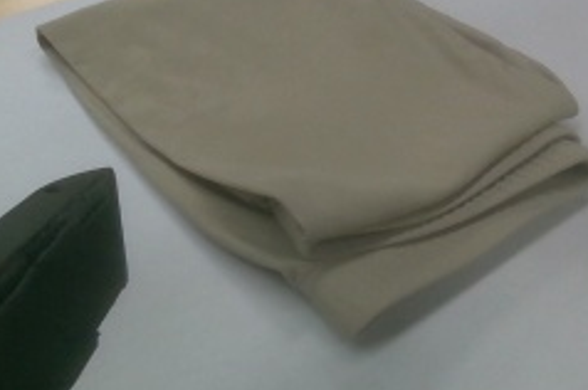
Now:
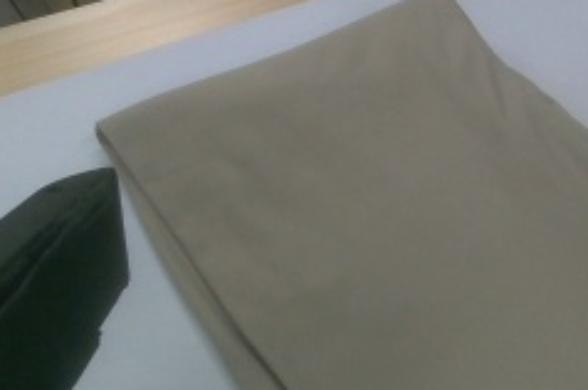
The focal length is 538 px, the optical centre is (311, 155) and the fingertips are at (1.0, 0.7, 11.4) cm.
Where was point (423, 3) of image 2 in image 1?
out of view
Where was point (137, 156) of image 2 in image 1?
[70, 47]
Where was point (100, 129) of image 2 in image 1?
[39, 32]
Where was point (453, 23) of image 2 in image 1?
out of view
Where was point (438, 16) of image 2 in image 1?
out of view
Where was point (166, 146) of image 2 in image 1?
[92, 38]
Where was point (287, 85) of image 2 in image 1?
out of view
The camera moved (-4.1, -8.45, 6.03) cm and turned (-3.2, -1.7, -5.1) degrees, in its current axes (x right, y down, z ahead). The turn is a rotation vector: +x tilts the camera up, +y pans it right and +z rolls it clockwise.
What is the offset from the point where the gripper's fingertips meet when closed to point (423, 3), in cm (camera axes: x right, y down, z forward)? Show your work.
Same point in image 1: out of view, so can't triangulate
Estimated depth ≈ 28.3 cm
Right of the camera = (x − centre x) × depth ÷ focal length = (423 − 311) × 28.3 ÷ 538 = 5.9 cm
Down from the camera = (y − centre y) × depth ÷ focal length = (3 − 155) × 28.3 ÷ 538 = -8.0 cm
Offset = (right, down, depth) − fingertips = (5.9, -8.0, 28.3) − (1.0, 0.7, 11.4) = (4.9, -8.7, 16.9) cm
Between the fingers? no
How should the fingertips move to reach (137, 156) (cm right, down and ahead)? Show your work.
Same point in image 1: (70, 47)
Lens distortion: small
Corrected for the turn = (70, 47) rotated by (3.2, 1.7, 5.1) degrees = (98, -3)
Shift in y = -3 − 156 = -159 px
Pixels from centre = -3 − 155 = -158 px
Depth = (focal length × move down − pixels from centre × move ahead) ÷ shift = (538 × (-8.45) − (-158) × 6.03) ÷ (-159) = (-4546.1 − (-952.74)) ÷ (-159) = -3593.36 ÷ (-159) = 22.6 cm
Right of the camera = (x − centre x) × depth ÷ focal length = (137 − 311) × 22.6 ÷ 538 = -7.3 cm
Down from the camera = (y − centre y) × depth ÷ focal length = (156 − 155) × 22.6 ÷ 538 = 0.0 cm
Offset = (right, down, depth) − fingertips = (-7.3, 0.0, 22.6) − (1.0, 0.7, 11.4) = (-8.3, -0.7, 11.2) cm
Between the fingers? no
